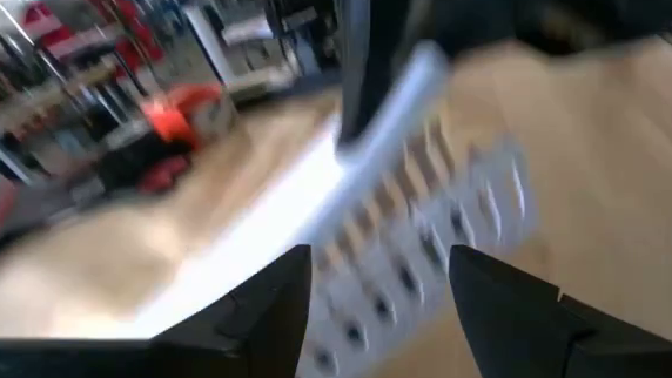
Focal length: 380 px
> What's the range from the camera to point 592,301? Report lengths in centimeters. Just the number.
17.4
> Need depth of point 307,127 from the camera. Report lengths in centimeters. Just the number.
46.1
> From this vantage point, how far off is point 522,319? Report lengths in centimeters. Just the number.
6.9
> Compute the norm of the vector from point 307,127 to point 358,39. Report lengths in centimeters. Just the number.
33.4
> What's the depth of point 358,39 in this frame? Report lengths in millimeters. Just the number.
131
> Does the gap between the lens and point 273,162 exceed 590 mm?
no
